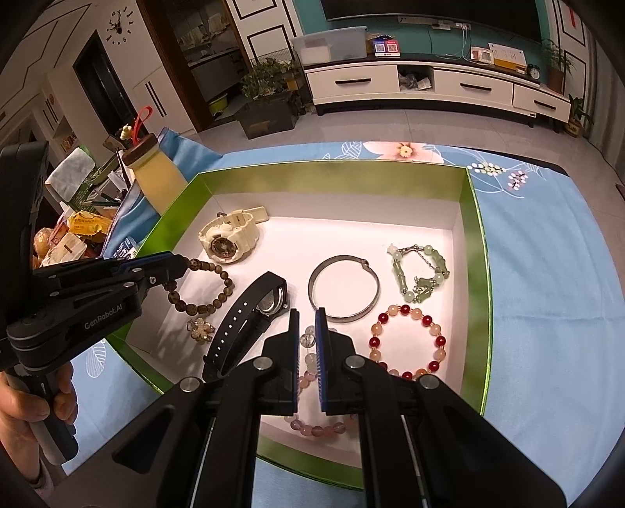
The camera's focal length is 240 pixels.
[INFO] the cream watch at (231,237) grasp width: 6.4 centimeters.
